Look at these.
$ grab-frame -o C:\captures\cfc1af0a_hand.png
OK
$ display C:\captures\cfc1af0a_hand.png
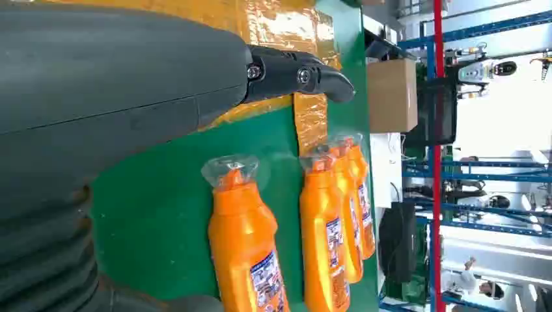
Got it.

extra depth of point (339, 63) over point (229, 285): 328 millimetres.
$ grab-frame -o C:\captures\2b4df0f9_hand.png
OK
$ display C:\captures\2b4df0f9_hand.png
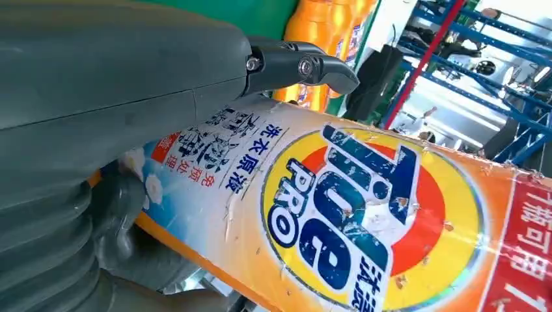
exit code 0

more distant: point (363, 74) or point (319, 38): Point (363, 74).
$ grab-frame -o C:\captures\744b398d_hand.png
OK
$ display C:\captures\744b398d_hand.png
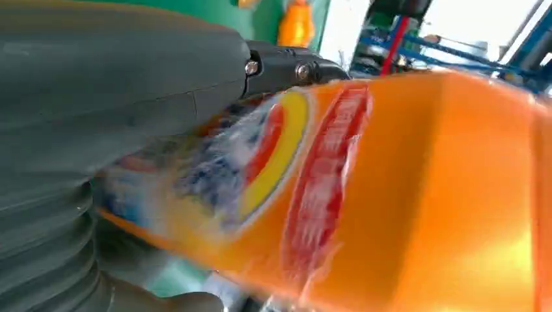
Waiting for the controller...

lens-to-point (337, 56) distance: 923 millimetres.
